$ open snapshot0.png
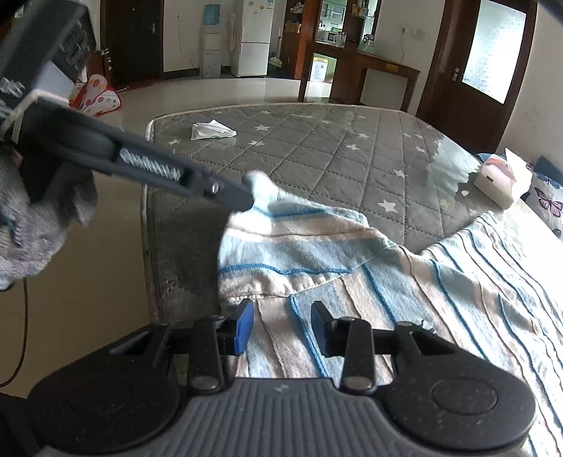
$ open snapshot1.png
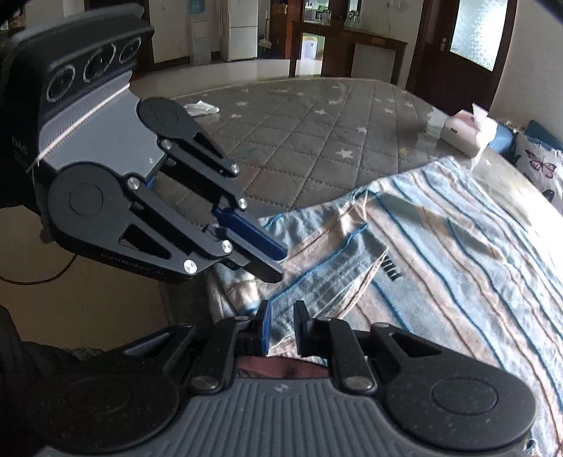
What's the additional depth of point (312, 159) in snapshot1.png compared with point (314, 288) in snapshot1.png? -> approx. 5.0 inches
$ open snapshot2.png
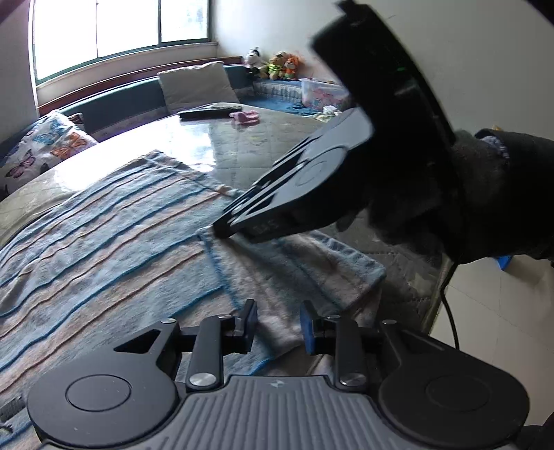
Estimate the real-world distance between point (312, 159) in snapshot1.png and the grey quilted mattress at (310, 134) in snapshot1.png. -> approx. 2.8 inches
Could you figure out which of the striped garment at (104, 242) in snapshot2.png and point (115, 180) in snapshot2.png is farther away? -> point (115, 180) in snapshot2.png
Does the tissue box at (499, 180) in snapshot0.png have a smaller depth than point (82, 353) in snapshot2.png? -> nope
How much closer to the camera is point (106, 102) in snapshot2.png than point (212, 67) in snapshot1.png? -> 72.3 inches
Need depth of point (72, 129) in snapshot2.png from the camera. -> approx. 41.8 inches
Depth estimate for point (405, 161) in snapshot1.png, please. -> approx. 13.3 inches
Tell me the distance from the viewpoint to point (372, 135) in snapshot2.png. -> approx. 4.0 inches
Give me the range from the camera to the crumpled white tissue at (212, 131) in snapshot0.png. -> approx. 13.6 inches
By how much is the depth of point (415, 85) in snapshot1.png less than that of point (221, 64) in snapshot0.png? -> 59.3 inches
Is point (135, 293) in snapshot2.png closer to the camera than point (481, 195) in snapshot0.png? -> yep
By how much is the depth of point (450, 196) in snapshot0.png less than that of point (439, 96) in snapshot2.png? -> 38.6 inches
